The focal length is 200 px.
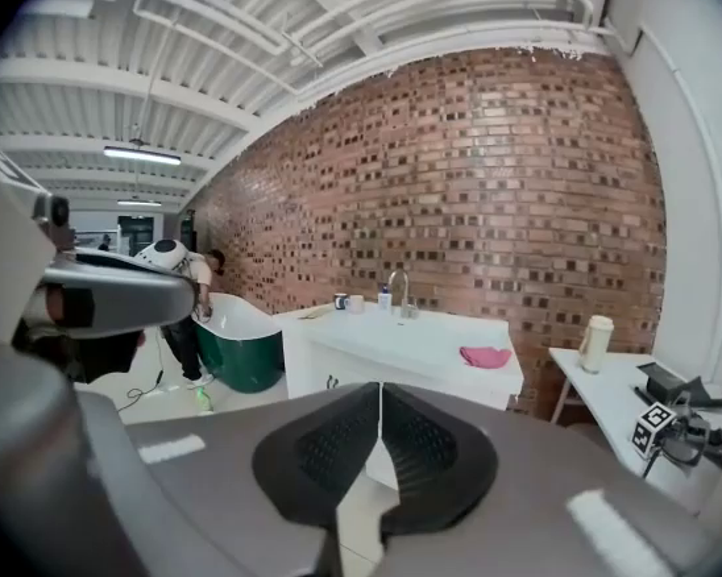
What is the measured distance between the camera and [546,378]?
70.5 cm

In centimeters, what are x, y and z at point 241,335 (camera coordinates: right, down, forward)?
(-112.3, 43.8, 173.5)

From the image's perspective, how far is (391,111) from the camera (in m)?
0.976

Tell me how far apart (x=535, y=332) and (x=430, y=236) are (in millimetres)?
721

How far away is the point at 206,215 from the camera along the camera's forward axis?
272.4cm

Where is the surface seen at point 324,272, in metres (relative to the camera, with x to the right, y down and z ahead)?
(-0.255, -0.115, 1.390)

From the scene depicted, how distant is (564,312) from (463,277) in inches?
20.98

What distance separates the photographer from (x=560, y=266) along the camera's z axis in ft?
2.109

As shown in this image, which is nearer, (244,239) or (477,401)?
(477,401)

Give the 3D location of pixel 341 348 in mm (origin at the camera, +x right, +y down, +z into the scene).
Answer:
(-72, 220, 718)

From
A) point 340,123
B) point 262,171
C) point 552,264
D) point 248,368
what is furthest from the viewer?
point 262,171

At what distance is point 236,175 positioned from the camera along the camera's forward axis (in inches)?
80.94

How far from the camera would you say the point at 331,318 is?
1.049m

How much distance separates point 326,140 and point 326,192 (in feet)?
1.408

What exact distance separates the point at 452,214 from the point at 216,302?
2.408m

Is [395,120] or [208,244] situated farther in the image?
[208,244]

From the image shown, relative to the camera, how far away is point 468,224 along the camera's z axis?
33.85 inches

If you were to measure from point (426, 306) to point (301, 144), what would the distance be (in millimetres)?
1594

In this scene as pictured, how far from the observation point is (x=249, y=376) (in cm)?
139.4

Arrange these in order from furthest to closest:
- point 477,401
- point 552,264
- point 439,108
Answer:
point 439,108
point 552,264
point 477,401

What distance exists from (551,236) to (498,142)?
531mm

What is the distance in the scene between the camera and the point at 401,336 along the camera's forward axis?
31.60 inches

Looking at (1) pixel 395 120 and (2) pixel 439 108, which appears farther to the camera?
(1) pixel 395 120
